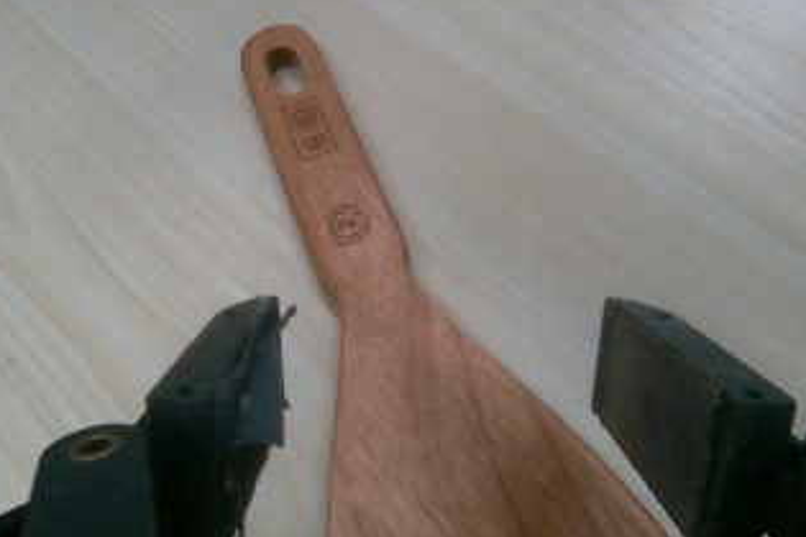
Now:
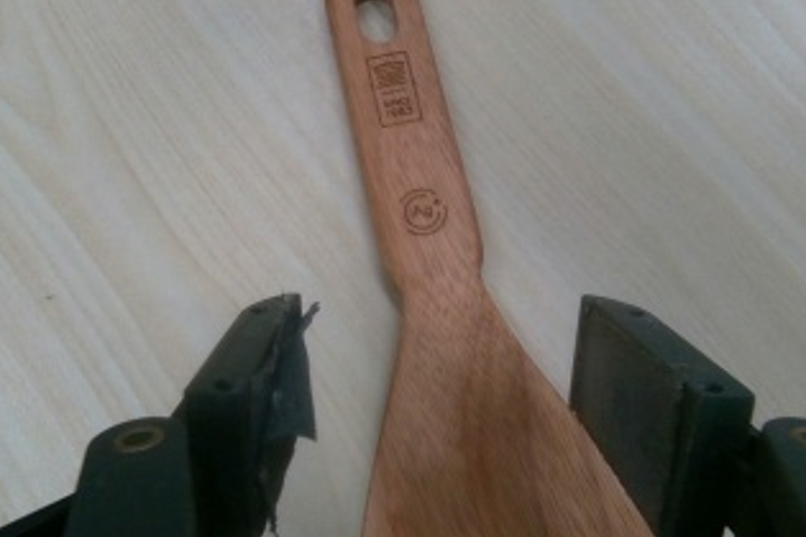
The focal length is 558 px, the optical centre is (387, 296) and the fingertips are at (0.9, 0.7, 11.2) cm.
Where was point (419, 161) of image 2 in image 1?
[338, 182]
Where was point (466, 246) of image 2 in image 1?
[391, 246]
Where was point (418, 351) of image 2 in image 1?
[359, 347]
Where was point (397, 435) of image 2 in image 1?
[350, 430]
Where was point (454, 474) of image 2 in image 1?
[411, 459]
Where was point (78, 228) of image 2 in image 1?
[35, 296]
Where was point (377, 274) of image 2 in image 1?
[315, 290]
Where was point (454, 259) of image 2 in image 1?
[380, 259]
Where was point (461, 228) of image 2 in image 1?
[384, 232]
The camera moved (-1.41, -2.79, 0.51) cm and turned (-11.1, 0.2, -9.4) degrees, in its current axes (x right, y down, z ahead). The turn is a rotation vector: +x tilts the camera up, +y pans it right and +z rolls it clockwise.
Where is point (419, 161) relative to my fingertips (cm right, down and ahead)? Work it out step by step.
Match in image 1: (338, 182)
Lens distortion: small
With the camera's turn undone = (338, 182) rotated by (11.1, -0.2, 9.4) degrees = (363, 56)
Shift in y = 56 - 161 = -105 px
Pixels from centre = 56 - 296 = -240 px
Depth = (focal length * move down - pixels from centre * move ahead) / shift = (558 * (-2.79) - (-240) * 0.51) / (-105) = (-1556.82 - (-122.4)) / (-105) = -1434.42 / (-105) = 13.7 cm
Right of the camera = (x - centre x) * depth / focal length = (419 - 387) * 13.7 / 558 = 0.8 cm
Down from the camera = (y - centre y) * depth / focal length = (161 - 296) * 13.7 / 558 = -3.3 cm
Offset = (right, down, depth) - fingertips = (0.8, -3.3, 13.7) - (0.9, 0.7, 11.2) = (-0.1, -4.0, 2.5) cm
Is that point where the fingertips would close? no
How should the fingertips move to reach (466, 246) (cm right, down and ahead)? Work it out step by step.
Match in image 1: (391, 246)
Lens distortion: small
With the camera's turn undone = (391, 246) rotated by (11.1, -0.2, 9.4) degrees = (407, 135)
Shift in y = 135 - 246 = -111 px
Pixels from centre = 135 - 296 = -161 px
Depth = (focal length * move down - pixels from centre * move ahead) / shift = (558 * (-2.79) - (-161) * 0.51) / (-111) = (-1556.82 - (-82.11)) / (-111) = -1474.71 / (-111) = 13.3 cm
Right of the camera = (x - centre x) * depth / focal length = (466 - 387) * 13.3 / 558 = 1.9 cm
Down from the camera = (y - centre y) * depth / focal length = (246 - 296) * 13.3 / 558 = -1.2 cm
Offset = (right, down, depth) - fingertips = (1.9, -1.2, 13.3) - (0.9, 0.7, 11.2) = (1.0, -1.9, 2.1) cm
Is that point where the fingertips would close? no
